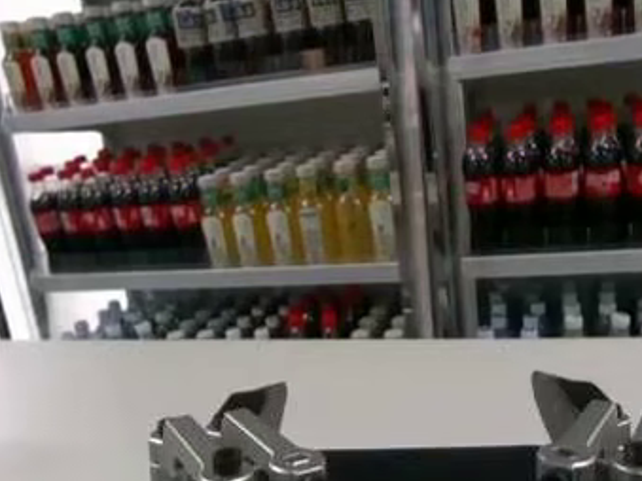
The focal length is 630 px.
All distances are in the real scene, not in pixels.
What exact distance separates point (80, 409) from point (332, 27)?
2.733ft

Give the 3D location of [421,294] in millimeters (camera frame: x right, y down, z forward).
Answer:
(178, 94, 1087)

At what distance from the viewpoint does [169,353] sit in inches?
28.38

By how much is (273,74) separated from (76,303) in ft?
4.84

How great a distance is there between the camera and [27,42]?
1.43m

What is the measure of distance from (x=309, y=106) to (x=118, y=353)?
3.008 feet

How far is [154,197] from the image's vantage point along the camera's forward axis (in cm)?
136.1

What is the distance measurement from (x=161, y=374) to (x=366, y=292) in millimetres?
806

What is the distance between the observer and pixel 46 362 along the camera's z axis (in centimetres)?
75.5

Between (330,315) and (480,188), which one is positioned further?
(330,315)

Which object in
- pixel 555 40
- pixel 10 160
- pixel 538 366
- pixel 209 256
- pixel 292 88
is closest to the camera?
pixel 538 366

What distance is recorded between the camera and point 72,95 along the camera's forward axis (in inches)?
55.70

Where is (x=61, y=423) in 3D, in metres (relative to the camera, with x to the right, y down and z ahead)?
(-0.238, 0.170, 0.609)

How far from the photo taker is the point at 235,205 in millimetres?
1317

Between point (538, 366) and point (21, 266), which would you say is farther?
point (21, 266)

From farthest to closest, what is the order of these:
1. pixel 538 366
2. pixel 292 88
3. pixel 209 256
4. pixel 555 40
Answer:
pixel 209 256 → pixel 292 88 → pixel 555 40 → pixel 538 366

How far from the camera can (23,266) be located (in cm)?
237.9

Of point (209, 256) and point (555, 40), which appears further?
point (209, 256)

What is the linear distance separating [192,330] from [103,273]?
22.5cm

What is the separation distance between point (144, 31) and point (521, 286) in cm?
94.6

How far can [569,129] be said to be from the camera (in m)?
1.06

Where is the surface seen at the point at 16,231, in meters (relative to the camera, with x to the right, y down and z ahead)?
(-1.061, -0.028, 2.347)

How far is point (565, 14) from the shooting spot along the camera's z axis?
102.7 cm
